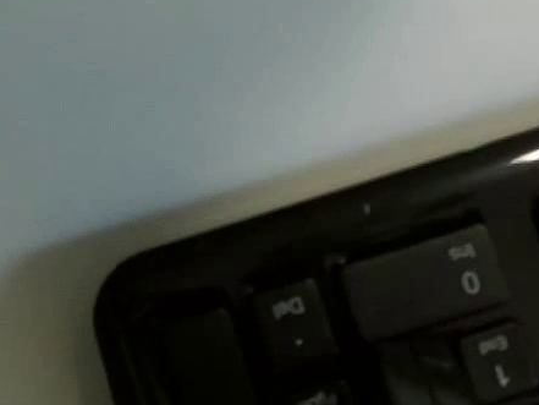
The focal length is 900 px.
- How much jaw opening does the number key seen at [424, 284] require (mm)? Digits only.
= 17
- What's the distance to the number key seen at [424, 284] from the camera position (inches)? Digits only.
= 7.2
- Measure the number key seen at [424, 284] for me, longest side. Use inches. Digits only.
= 1.3
